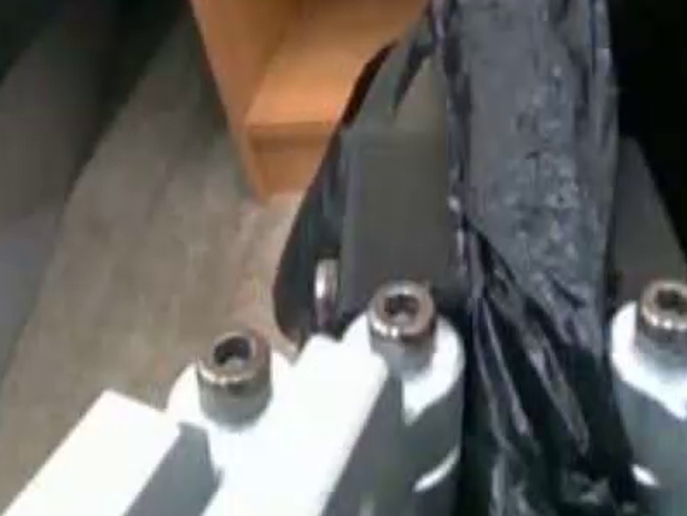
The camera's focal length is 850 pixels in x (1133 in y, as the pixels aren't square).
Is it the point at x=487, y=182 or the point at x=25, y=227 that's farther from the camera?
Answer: The point at x=25, y=227 lies farther out.
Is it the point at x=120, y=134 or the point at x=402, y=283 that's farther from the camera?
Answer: The point at x=120, y=134 lies farther out.
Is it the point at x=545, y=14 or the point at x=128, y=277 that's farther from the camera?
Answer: The point at x=128, y=277 lies farther out.
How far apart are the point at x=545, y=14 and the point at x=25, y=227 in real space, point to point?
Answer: ~733 millimetres
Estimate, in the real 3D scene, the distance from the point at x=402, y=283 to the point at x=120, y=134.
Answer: Best guess: 858 millimetres.
